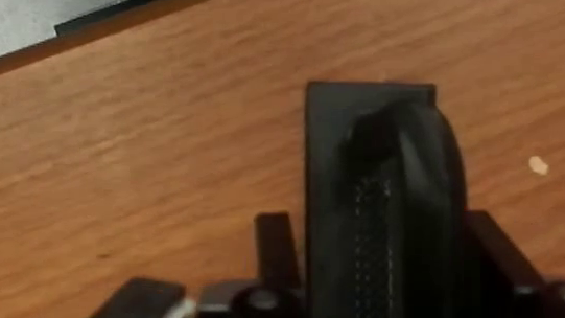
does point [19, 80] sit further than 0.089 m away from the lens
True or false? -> true
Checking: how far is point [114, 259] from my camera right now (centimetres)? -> approx. 19.4 cm
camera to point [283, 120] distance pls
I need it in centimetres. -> approx. 20.1 cm
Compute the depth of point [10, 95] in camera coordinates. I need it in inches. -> approx. 7.6 in
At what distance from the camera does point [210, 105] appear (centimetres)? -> approx. 19.9 cm
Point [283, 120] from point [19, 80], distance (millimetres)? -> approx. 69 mm
